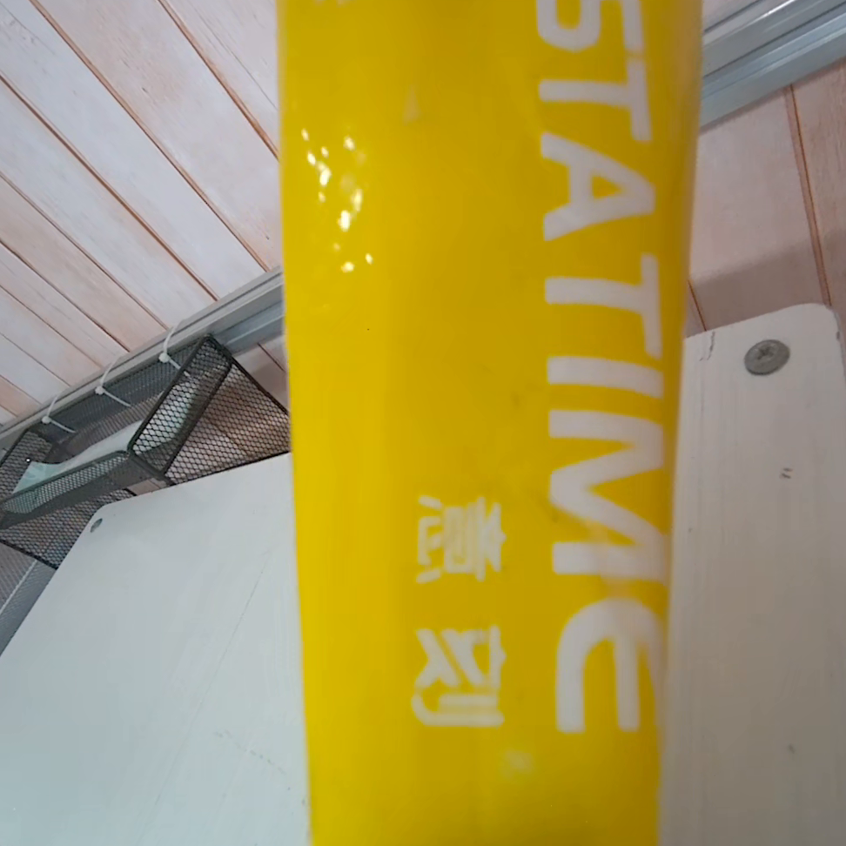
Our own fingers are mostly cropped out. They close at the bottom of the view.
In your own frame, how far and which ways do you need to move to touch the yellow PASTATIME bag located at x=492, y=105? 0.002m right, then 0.093m up, then 0.005m forward.
